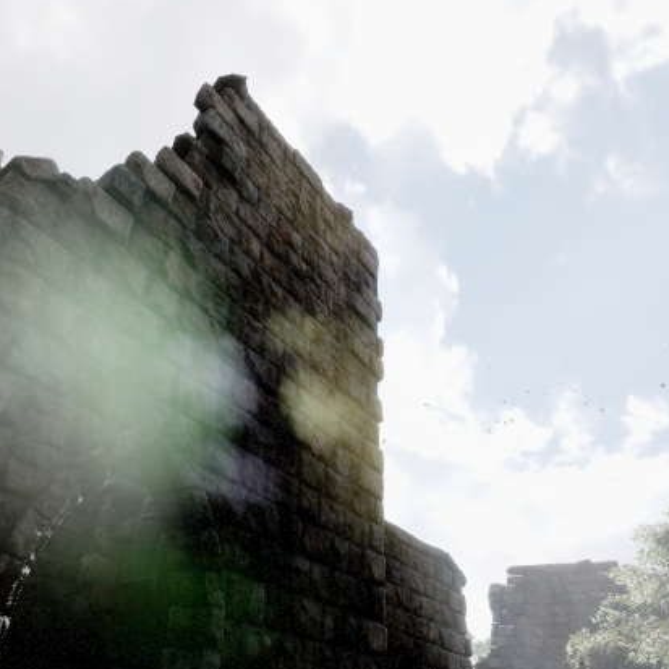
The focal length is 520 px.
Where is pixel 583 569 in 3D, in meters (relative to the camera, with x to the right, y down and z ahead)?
(10.21, 9.80, 21.94)

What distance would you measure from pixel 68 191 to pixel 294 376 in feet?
10.9

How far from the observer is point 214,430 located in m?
5.03

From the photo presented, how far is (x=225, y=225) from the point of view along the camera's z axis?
638 cm

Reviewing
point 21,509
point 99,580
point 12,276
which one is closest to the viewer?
point 21,509

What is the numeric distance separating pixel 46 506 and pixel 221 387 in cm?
228

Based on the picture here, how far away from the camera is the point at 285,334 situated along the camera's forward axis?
6.75 m

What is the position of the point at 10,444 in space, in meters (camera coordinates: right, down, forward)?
(-2.24, 0.75, 3.27)

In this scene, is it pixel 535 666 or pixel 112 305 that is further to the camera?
pixel 535 666

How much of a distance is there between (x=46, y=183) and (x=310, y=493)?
167 inches

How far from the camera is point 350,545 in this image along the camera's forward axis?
6.46 m

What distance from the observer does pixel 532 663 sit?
68.0 ft

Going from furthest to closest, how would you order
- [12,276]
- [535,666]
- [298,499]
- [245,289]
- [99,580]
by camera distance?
[535,666]
[99,580]
[245,289]
[298,499]
[12,276]

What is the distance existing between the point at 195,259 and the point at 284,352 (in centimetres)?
165

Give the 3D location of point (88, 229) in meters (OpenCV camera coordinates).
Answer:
(-2.21, -0.93, 4.52)

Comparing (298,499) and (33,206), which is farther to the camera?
(298,499)

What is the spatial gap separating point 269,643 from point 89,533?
5979 millimetres

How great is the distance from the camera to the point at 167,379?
4722 mm

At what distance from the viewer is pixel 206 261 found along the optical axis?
19.1 ft

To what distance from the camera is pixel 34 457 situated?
133 inches

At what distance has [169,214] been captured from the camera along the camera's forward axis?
5.54 metres

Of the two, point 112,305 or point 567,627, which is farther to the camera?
point 567,627

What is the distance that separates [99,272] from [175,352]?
1010mm
